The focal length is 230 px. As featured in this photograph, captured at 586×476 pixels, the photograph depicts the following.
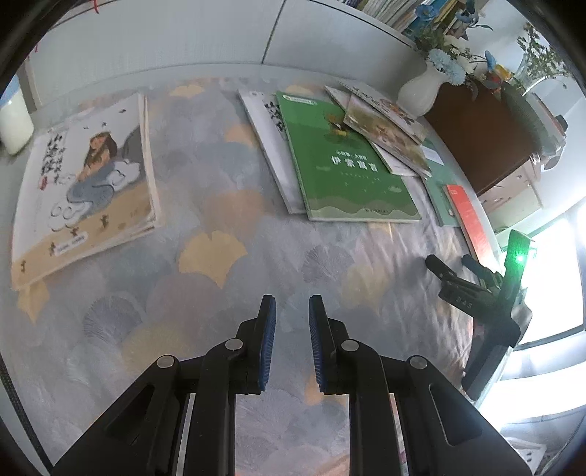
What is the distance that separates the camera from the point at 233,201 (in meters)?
0.199

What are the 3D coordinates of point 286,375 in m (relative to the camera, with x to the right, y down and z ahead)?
(-0.004, 0.100, 0.153)

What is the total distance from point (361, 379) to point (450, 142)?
686 mm

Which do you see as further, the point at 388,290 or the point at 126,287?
the point at 388,290

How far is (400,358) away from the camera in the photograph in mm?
189

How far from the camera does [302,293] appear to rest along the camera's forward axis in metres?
0.185

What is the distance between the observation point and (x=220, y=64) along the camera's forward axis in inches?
12.28

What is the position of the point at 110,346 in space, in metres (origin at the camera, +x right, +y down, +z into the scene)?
(-0.137, 0.077, 0.117)

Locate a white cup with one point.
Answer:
[13,124]

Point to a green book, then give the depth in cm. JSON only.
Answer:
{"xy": [344, 164], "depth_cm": 26.0}

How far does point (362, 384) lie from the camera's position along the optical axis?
6.1 cm

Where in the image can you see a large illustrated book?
(84, 182)

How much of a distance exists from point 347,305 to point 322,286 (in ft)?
0.097

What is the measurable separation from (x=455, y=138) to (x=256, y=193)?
2.001 feet

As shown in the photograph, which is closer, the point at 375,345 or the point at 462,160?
the point at 375,345

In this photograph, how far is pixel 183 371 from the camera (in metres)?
0.068

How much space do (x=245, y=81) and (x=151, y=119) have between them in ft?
0.566

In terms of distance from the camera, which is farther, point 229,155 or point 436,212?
point 436,212

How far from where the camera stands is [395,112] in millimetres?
400

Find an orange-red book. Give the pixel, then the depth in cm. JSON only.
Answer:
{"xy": [468, 219], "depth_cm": 32.7}

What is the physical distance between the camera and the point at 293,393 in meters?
0.148
